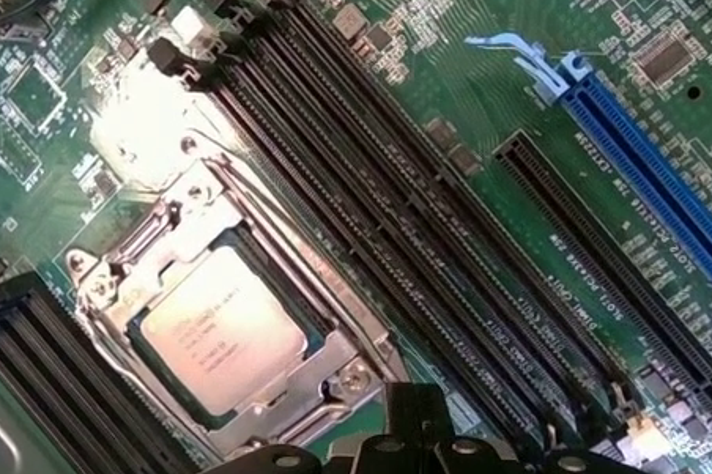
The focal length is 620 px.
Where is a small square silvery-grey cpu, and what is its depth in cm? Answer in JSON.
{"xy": [216, 337], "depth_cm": 18.1}
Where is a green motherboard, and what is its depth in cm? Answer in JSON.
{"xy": [611, 2], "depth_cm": 14.4}
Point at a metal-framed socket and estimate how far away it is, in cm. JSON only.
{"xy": [181, 240], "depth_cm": 17.8}
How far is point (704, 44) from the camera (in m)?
0.141
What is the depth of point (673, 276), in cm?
15.3
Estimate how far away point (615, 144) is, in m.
0.140
